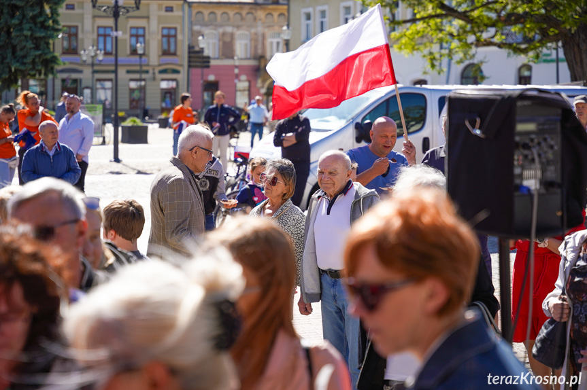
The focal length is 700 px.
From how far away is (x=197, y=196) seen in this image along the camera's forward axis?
5.51 metres

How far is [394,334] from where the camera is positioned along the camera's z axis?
2.03m

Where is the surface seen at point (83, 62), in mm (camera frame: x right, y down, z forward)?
(-19213, -12094, 64438)

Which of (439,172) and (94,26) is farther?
(94,26)

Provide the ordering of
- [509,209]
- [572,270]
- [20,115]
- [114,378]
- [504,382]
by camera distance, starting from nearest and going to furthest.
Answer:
[114,378] → [504,382] → [509,209] → [572,270] → [20,115]

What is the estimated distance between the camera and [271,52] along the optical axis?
68.6 meters

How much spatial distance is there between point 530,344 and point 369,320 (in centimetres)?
393

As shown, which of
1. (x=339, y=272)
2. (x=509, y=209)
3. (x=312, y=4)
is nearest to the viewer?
(x=509, y=209)

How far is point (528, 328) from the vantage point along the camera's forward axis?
9.57 feet

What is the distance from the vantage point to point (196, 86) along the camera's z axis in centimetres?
6881

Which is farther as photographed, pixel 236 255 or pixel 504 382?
pixel 236 255

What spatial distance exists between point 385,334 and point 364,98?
9.96 m

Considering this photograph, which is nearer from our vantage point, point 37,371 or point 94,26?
point 37,371

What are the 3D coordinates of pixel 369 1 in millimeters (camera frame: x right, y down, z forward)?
(2227, -5678, 20609)

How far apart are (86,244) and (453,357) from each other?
183cm

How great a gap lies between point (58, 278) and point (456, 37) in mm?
19857

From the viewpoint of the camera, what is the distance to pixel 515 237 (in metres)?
3.19

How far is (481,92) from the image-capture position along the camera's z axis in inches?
131

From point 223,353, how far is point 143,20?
6688cm

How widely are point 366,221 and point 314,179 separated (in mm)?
8727

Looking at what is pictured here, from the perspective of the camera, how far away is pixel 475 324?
2076 mm

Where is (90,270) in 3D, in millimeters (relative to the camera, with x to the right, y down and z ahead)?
(-860, 318, 2980)

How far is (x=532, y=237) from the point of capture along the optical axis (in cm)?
316
